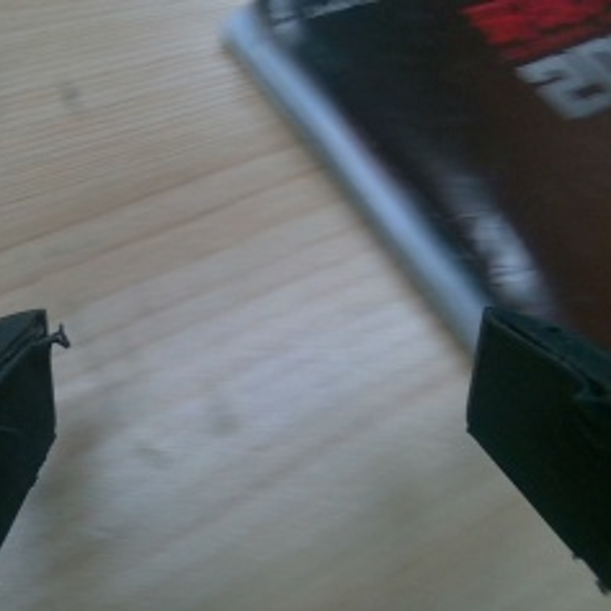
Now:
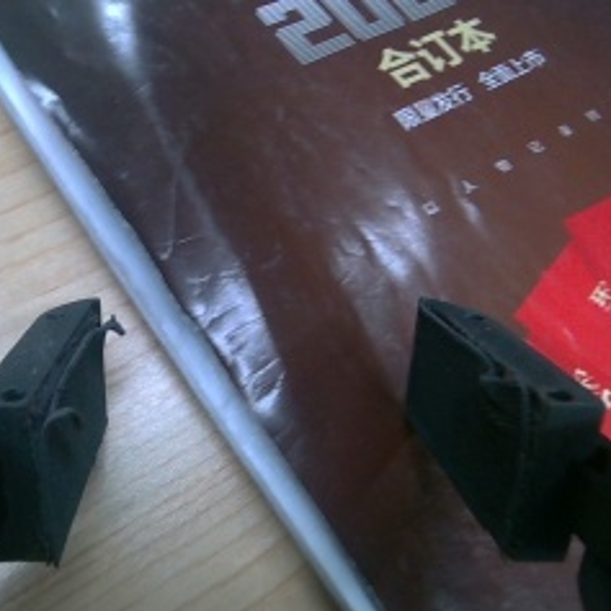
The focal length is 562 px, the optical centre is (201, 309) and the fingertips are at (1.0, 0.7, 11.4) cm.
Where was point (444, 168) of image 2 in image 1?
out of view
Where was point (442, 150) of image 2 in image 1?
out of view
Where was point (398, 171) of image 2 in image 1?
out of view
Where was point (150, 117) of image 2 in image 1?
[446, 162]
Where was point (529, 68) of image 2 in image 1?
out of view
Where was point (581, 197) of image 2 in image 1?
out of view
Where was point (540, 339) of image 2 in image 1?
out of view
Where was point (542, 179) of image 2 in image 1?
out of view
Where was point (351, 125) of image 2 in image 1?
out of view
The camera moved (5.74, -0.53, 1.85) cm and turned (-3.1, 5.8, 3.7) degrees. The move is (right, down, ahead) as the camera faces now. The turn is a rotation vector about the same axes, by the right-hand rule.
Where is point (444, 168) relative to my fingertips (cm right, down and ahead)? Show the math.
In image 1: out of view, so can't triangulate
Depth ≈ 12.7 cm
Right of the camera = (x − centre x) × depth / focal length = (444 − 201) × 12.7 / 562 = 5.5 cm
Down from the camera = (y − centre y) × depth / focal length = (168 − 309) × 12.7 / 562 = -3.2 cm
Offset = (right, down, depth) − fingertips = (5.5, -3.2, 12.7) − (1.0, 0.7, 11.4) = (4.5, -3.9, 1.3) cm
Between the fingers? no
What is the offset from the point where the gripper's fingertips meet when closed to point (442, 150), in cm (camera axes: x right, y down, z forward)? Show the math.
In image 1: out of view, so can't triangulate
Depth ≈ 13.0 cm
Right of the camera = (x − centre x) × depth / focal length = (442 − 201) × 13.0 / 562 = 5.6 cm
Down from the camera = (y − centre y) × depth / focal length = (150 − 309) × 13.0 / 562 = -3.7 cm
Offset = (right, down, depth) − fingertips = (5.6, -3.7, 13.0) − (1.0, 0.7, 11.4) = (4.6, -4.4, 1.6) cm
Between the fingers? no
